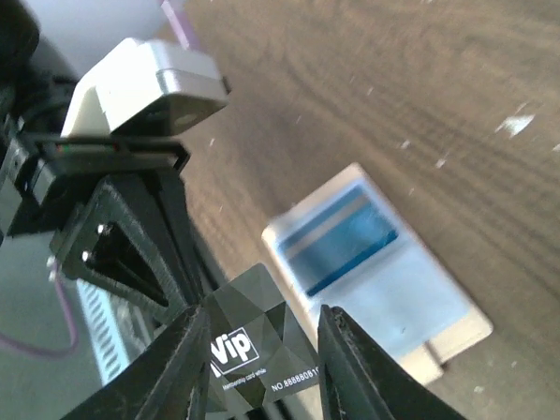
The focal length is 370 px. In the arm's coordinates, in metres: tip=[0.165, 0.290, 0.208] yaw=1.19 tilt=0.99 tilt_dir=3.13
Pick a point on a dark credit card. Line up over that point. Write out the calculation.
Dark credit card: pixel (263, 356)
Where the gripper would land: (400, 358)
Offset right in the picture ≈ -0.035 m
Offset up in the picture ≈ -0.003 m
Picture right, in the arm's axes = (cos(yaw), sin(yaw)) = (cos(1.19), sin(1.19)) = (0.372, 0.928)
Picture up, in the arm's axes = (-sin(yaw), cos(yaw)) = (-0.928, 0.372)
Move = offset right × picture right + offset up × picture up = -0.035 × (0.372, 0.928) + (-0.003) × (-0.928, 0.372) = (-0.010, -0.034) m
Target = tip + move = (0.165, 0.290) + (-0.010, -0.034) = (0.155, 0.256) m
Length of the move = √((-0.010)² + (-0.034)²) = 0.035 m
Lined up to begin with (within 0.02 m)? 0.035 ≥ 0.02, so no
